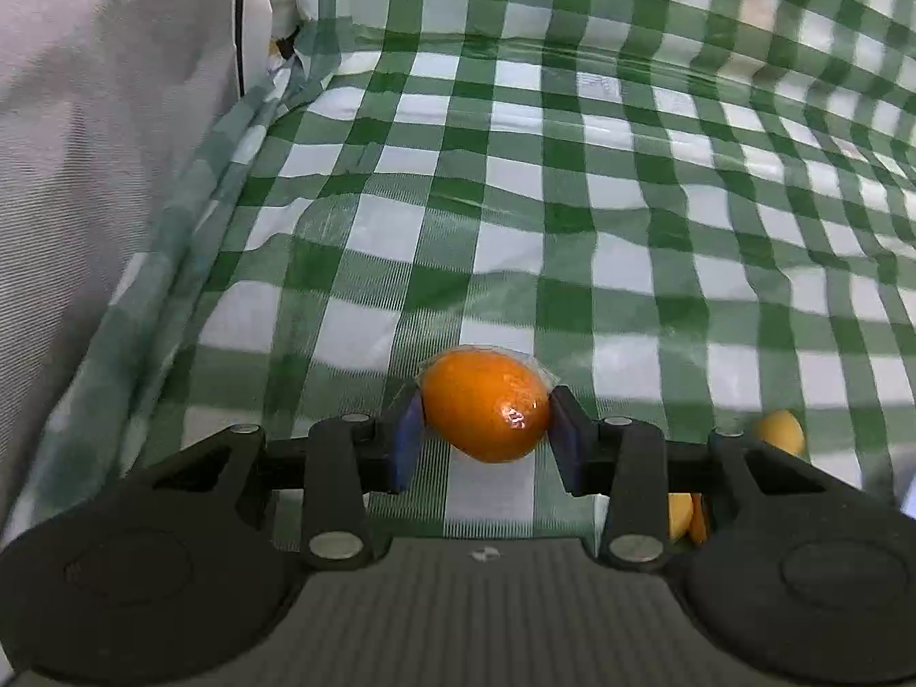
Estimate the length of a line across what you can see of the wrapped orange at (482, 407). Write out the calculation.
Real size ≈ 3.3 cm
Opposite edges: (478, 460), (487, 347)
Apparent size = √((487 - 478)² + (460 - 347)²) = 113 px
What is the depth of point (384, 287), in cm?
22.4
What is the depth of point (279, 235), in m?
0.23
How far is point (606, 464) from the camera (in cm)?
9.5
